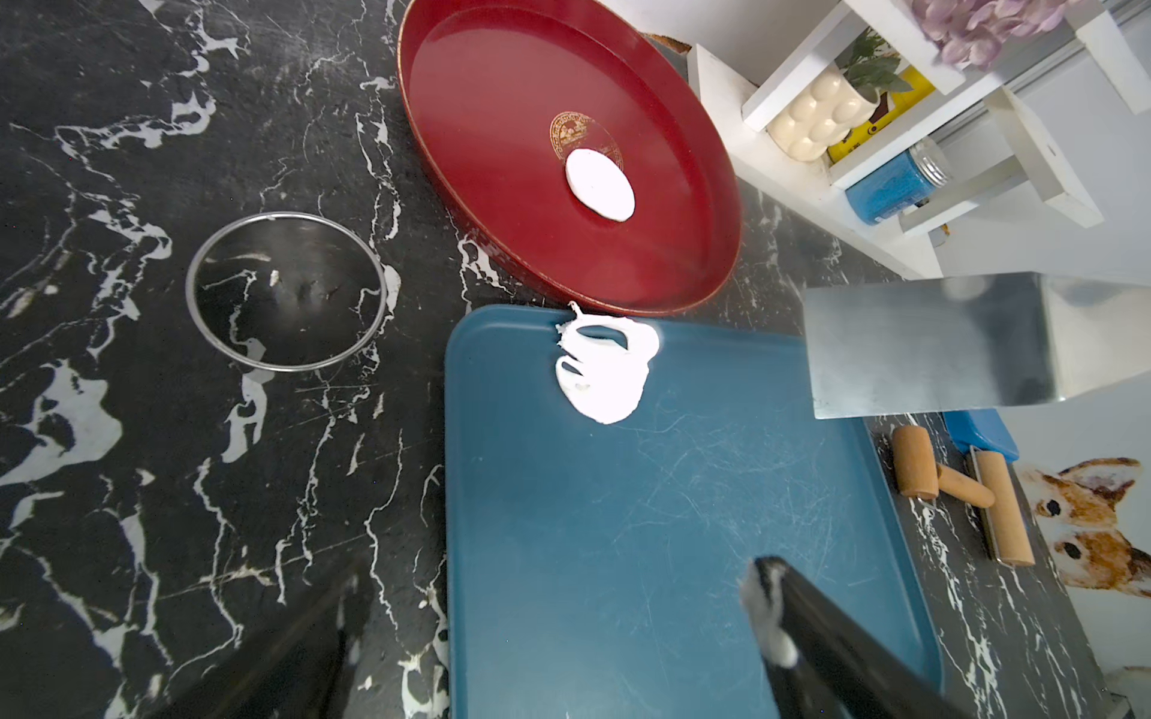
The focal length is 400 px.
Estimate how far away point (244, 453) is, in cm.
17.4
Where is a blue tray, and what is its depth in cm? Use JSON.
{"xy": [609, 528], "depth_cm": 23.4}
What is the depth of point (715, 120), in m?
0.44
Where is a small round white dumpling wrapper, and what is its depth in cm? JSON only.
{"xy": [597, 181], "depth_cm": 32.5}
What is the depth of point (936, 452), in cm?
44.5
